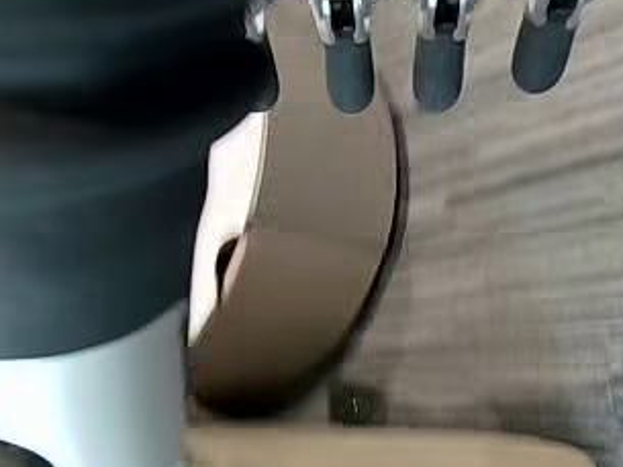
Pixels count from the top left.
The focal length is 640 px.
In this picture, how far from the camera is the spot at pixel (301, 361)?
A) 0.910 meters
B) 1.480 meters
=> A
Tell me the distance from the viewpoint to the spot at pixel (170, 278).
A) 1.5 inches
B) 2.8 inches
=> B
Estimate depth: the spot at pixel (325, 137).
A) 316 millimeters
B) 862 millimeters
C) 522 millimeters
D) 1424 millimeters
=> B
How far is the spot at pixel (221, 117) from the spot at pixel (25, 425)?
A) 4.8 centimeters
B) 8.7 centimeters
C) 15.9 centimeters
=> A
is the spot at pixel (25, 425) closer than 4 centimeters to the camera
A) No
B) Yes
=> A
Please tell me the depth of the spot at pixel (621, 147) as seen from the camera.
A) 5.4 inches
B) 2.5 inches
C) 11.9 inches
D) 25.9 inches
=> D
